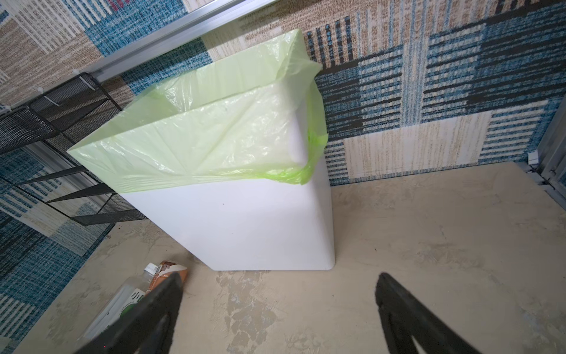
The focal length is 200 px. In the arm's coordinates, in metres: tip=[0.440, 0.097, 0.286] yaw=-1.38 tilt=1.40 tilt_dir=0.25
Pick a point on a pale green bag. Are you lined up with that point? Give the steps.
Pale green bag: at (203, 128)
Going straight down, the gripper lands: below the image
Error right in the image ~ -0.059 m
Error up in the image ~ 0.126 m
Image right, in the arm's axes = (cos(yaw), sin(yaw)) = (cos(-1.38), sin(-1.38)) = (0.190, -0.982)
Image up, in the arm's axes = (-sin(yaw), cos(yaw)) = (0.982, 0.190)
Move = error right * image right + error up * image up = -0.059 * (0.190, -0.982) + 0.126 * (0.982, 0.190) = (0.113, 0.082) m
Target = tip + move = (0.440, 0.097) + (0.113, 0.082) = (0.553, 0.179) m
Distance to move = sqrt(0.113**2 + 0.082**2) = 0.140 m
Lined up (within 0.02 m)? 0.140 >= 0.02, so no
